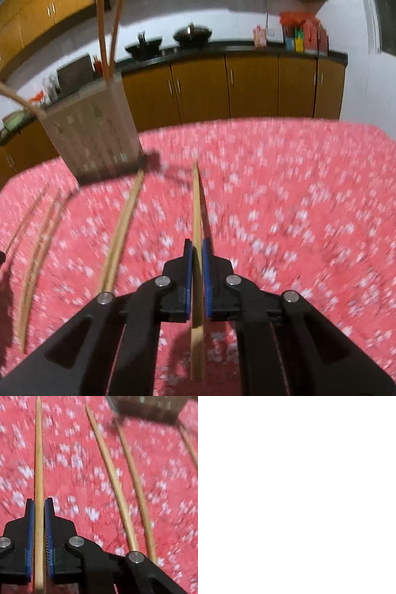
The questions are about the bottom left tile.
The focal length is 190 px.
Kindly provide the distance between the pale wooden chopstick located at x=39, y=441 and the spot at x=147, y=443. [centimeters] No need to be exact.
Around 15 centimeters, point to point.
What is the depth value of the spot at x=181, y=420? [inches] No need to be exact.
13 inches or so.
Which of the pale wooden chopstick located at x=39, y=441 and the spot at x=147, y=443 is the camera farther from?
Looks like the spot at x=147, y=443.
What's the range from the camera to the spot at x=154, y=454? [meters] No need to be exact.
I'd say 0.24 meters.
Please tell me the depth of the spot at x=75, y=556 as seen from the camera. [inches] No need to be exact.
I'd say 3 inches.
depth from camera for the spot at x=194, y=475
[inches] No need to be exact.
10 inches, roughly.
